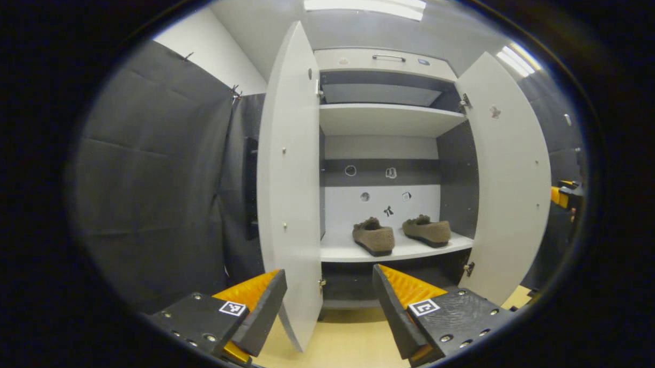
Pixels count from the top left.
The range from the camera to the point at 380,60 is 16.7 inches.
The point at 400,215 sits 27.3 inches from the camera.
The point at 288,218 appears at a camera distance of 8.6 inches.
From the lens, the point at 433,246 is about 16.0 inches away.
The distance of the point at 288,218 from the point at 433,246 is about 17.3 inches.
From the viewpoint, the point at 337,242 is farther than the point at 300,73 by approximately 12.6 inches.
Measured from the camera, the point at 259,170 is 6.6 inches away.
